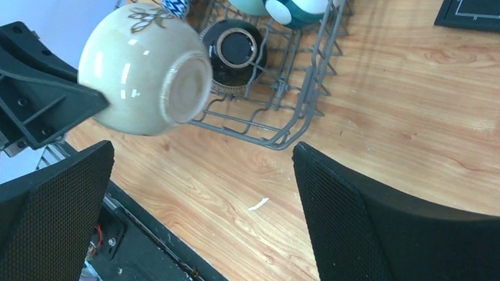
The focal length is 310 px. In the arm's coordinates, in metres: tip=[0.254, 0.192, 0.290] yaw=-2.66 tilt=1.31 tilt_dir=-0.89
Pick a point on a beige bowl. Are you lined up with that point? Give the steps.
Beige bowl: at (144, 62)
Going straight down, the gripper lands at: (347, 196)
Gap right in the image ~ -0.062 m
Gap up in the image ~ 0.073 m
Image right, in the arm's axes = (cos(yaw), sin(yaw)) = (cos(-2.66), sin(-2.66)) = (-0.886, -0.463)
Image up, in the arm's axes = (-sin(yaw), cos(yaw)) = (0.463, -0.886)
Move = gap right * image right + gap up * image up = -0.062 * (-0.886, -0.463) + 0.073 * (0.463, -0.886) = (0.089, -0.036) m
New position = tip + move = (0.254, 0.192) + (0.089, -0.036) = (0.343, 0.156) m
Distance to move = sqrt(0.089**2 + (-0.036)**2) = 0.096 m
Lined up (within 0.02 m)? 0.096 >= 0.02, so no
